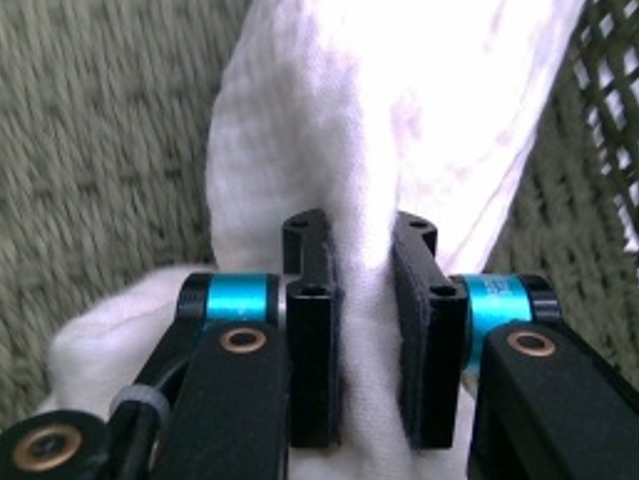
what depth is point 418,304 at
(A) 16 centimetres
(B) 8 centimetres
(B)
I need the actual distance from point 356,274 to point 364,103, not the on-screen one.
(A) 3 centimetres
(B) 2 centimetres
(A)
Need depth of point 520,416 from the camera.
(A) 6 centimetres
(B) 3 centimetres
(A)
Quick one: depth of point 187,319?
(A) 13 centimetres
(B) 8 centimetres
(B)
Tell me which of point 356,274 and point 135,409 sits nearer to the lens.
(A) point 356,274
(B) point 135,409
(B)
How far is point 364,103 from me, looking through this camera?
(A) 3 centimetres
(B) 2 centimetres
(C) 5 centimetres
(D) 10 centimetres
(D)
